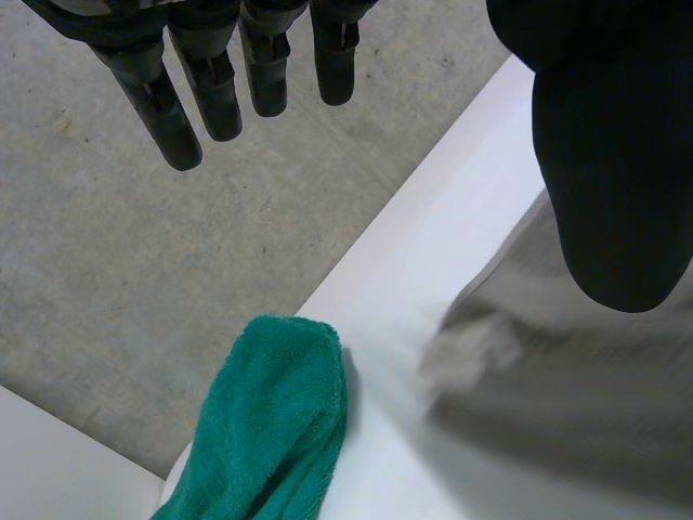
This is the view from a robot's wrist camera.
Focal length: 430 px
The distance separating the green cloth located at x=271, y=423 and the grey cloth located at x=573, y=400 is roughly 18.0 cm.
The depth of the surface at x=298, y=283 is 66.0 cm.
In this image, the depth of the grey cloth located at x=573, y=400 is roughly 19.6 cm.
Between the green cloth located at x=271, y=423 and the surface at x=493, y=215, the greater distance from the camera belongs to the surface at x=493, y=215.
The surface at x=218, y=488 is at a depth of 30.3 cm.
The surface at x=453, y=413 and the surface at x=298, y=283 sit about 43.8 cm from each other.
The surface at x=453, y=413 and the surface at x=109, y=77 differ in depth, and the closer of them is the surface at x=453, y=413.
